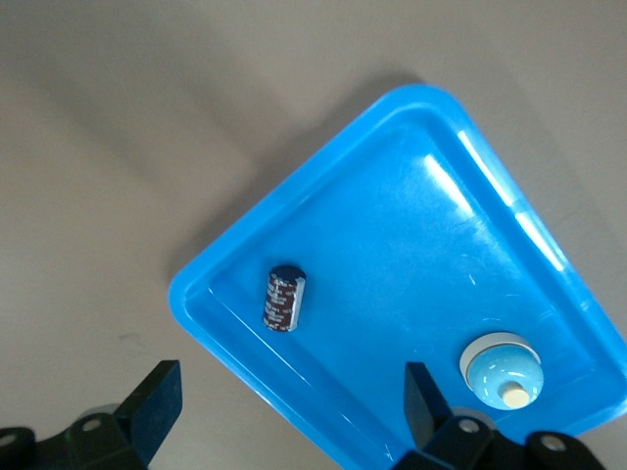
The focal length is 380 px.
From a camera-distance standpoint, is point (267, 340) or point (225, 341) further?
point (267, 340)

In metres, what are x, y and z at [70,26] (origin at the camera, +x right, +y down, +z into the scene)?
(-0.167, -0.144, 0.256)

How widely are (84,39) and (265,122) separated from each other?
0.13 meters

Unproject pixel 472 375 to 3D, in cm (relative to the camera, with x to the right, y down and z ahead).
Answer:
(13.2, 11.5, 31.9)

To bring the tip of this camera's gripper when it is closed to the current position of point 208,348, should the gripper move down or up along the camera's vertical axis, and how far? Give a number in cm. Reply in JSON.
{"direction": "down", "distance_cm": 2.8}

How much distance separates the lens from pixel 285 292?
28.9 centimetres

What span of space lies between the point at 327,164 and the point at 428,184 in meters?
0.08

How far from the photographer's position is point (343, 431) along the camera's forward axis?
357 millimetres

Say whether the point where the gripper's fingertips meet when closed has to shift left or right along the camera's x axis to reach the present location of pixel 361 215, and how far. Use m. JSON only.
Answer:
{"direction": "right", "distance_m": 0.045}

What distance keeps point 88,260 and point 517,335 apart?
1.228 ft

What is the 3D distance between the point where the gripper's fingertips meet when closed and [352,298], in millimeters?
162

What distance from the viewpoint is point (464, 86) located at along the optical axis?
0.26 m

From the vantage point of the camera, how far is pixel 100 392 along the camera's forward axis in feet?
1.25

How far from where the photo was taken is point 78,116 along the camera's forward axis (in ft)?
0.91

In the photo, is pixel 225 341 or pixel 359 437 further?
pixel 359 437

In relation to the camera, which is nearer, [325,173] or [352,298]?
[325,173]

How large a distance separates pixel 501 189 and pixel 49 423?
49.0 centimetres

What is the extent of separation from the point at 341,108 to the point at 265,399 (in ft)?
0.81

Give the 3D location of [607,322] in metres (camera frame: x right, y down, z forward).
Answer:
(0.215, 0.062, 0.278)

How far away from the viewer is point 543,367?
1.107 feet

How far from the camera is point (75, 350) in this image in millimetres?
362

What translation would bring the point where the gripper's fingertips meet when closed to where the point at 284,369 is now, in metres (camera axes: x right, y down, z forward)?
(-0.019, 0.056, 0.180)

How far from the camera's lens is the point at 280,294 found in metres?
0.29

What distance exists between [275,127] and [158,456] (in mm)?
375

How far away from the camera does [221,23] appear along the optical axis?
0.25 m

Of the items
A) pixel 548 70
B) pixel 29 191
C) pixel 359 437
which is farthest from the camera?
pixel 359 437

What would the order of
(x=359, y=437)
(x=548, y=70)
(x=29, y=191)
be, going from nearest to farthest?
(x=548, y=70), (x=29, y=191), (x=359, y=437)
